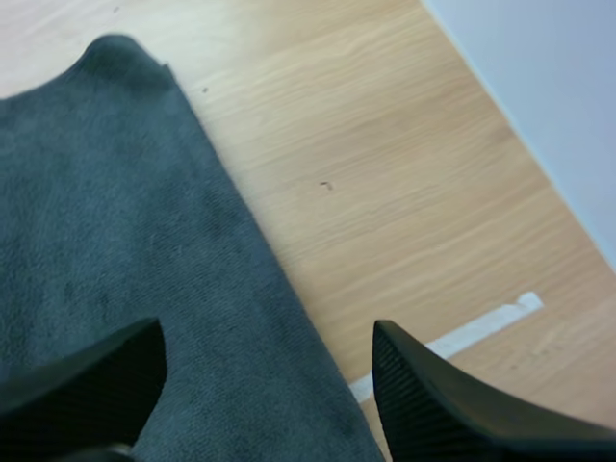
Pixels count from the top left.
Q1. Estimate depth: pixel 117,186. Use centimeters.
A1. Maybe 23.8 cm.

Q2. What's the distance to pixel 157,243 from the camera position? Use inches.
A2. About 8.9 in.

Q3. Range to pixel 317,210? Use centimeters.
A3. That's 25.0 cm.

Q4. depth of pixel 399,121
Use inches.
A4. The camera is 10.6 in from pixel 399,121.

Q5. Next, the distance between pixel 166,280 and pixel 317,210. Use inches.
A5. About 4.1 in apart.

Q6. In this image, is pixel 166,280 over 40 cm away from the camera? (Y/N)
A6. N

